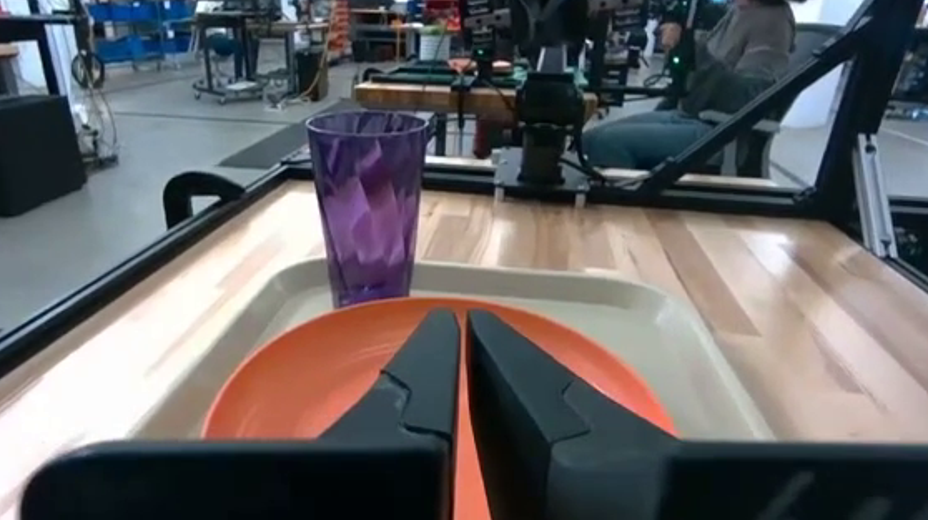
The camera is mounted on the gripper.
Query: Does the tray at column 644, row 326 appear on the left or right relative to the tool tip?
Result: right
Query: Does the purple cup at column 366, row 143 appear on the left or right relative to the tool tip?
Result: left
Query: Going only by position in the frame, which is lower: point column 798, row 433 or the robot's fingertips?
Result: point column 798, row 433
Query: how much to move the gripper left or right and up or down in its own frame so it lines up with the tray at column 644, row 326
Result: right: 16.8 cm, down: 15.8 cm
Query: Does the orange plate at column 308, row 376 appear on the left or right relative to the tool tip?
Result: left
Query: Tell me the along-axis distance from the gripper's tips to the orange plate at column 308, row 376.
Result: 17.9 cm
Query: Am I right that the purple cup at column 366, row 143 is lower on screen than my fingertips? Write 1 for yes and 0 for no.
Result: 0
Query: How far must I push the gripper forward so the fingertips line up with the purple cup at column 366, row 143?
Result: 26.4 cm
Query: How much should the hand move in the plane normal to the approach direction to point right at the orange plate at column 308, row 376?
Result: left: 8.0 cm, down: 13.0 cm
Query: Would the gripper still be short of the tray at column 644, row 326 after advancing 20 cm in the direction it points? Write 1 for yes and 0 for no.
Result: 1
